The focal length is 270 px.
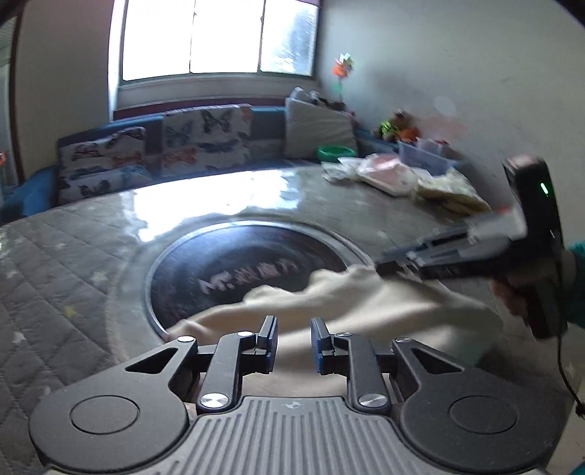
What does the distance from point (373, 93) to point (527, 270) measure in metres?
2.39

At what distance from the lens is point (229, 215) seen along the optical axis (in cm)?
41.1

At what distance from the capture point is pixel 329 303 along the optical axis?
232 mm

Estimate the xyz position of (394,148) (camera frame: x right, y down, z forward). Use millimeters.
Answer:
(713, -774, 1751)

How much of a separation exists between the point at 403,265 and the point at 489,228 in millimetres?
94

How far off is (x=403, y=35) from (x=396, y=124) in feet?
2.66

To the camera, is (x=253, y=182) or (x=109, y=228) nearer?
(x=109, y=228)

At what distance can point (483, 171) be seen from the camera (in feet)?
4.59

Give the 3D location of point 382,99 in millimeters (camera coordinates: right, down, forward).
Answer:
(744, -1335, 1953)

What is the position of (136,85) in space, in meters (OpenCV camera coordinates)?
(-1.363, -1.476, 1.712)

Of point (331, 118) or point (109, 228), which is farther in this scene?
point (331, 118)

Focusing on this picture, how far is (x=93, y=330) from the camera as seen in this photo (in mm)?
204

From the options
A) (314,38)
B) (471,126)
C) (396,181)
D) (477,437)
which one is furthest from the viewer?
(314,38)

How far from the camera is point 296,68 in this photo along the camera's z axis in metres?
2.48

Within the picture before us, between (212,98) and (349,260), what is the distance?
225.1 centimetres

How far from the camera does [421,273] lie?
8.60 inches

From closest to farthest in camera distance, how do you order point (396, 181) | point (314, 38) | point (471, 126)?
point (396, 181)
point (471, 126)
point (314, 38)

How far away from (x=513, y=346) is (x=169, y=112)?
6.366 ft

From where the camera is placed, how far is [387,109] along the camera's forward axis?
1.95 meters

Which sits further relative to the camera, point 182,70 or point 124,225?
point 182,70

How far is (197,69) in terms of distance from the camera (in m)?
2.04

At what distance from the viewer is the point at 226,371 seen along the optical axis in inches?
2.97

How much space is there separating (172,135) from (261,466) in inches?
71.93
